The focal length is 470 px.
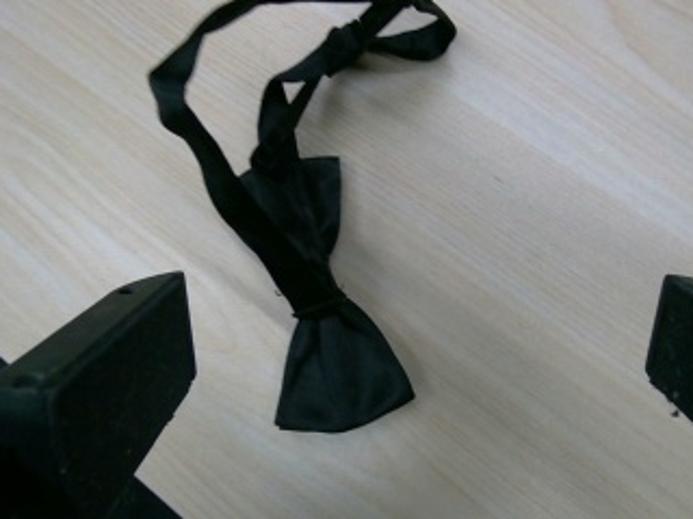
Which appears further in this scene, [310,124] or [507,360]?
[310,124]

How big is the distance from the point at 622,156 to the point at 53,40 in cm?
24.1

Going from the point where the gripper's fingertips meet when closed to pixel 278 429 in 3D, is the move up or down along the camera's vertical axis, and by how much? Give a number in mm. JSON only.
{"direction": "down", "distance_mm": 58}

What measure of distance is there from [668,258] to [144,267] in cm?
20.0

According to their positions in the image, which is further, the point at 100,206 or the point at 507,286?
the point at 100,206

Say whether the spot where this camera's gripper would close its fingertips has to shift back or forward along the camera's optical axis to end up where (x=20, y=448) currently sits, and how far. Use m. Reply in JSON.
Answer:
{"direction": "back", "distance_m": 0.053}

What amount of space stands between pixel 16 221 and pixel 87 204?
32 mm

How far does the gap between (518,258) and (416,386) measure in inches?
2.38

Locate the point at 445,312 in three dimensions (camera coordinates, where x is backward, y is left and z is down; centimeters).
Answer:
(-17.3, -3.7, 2.0)

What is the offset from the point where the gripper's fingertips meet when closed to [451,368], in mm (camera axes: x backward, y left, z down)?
(-60, -22, 34)

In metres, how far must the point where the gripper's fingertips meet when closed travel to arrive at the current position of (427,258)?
0.067

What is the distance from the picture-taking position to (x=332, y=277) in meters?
0.177

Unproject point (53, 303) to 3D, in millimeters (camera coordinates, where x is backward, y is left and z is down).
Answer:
(-199, 119, 18)

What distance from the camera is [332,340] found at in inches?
6.69

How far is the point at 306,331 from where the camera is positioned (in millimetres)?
173

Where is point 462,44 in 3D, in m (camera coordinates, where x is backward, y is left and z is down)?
(-0.182, -0.046, -0.085)

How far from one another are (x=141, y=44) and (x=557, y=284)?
19.6 cm

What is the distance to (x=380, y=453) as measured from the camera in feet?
0.565

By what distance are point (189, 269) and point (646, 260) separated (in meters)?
0.173

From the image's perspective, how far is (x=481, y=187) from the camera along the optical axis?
0.576ft

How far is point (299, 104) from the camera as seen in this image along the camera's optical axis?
186mm

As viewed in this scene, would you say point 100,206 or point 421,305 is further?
point 100,206

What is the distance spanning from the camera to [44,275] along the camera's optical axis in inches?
7.89

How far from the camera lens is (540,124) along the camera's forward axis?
174 millimetres

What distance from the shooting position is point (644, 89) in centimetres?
16.9
